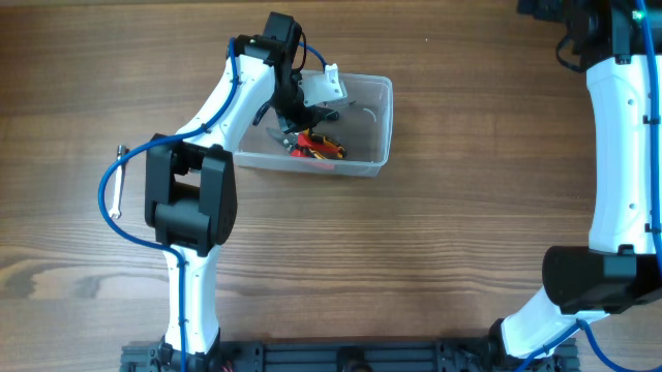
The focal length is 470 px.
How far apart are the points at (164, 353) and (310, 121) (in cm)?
42.6
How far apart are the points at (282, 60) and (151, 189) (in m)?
0.262
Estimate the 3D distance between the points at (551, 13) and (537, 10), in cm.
1.8
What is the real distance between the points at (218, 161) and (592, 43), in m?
0.389
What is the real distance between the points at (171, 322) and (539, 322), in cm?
48.1
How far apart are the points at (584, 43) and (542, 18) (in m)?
0.175
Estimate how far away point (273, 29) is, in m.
0.728
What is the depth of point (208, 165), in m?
0.509
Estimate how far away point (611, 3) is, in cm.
42.8
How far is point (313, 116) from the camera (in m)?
0.807
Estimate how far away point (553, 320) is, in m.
0.550
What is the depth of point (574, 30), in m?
0.463
